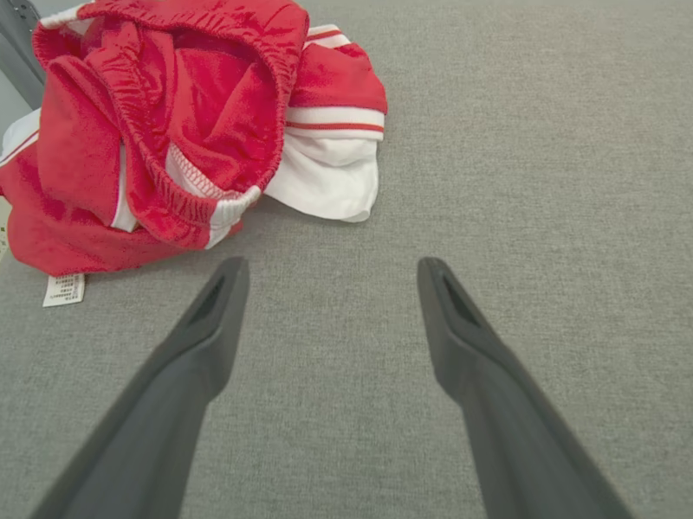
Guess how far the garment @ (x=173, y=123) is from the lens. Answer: 18.8 centimetres or so.
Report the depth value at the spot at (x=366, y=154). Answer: Looks like 25.4 centimetres.
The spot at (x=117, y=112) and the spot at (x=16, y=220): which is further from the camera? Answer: The spot at (x=16, y=220), it's more distant.
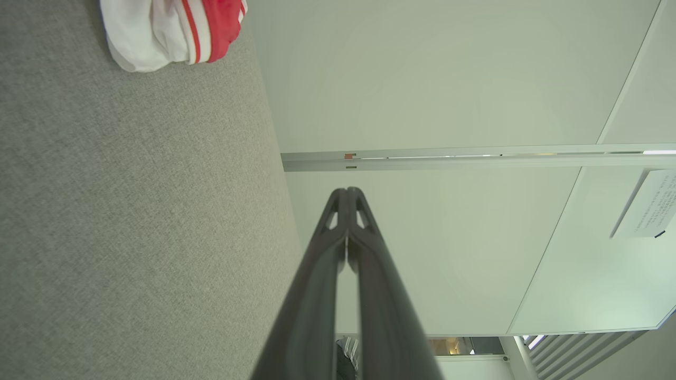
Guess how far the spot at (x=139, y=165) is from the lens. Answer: 16.8 centimetres or so.
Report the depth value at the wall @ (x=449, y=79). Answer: Looks like 65.5 centimetres.
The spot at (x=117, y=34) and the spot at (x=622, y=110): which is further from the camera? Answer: The spot at (x=622, y=110), it's more distant.
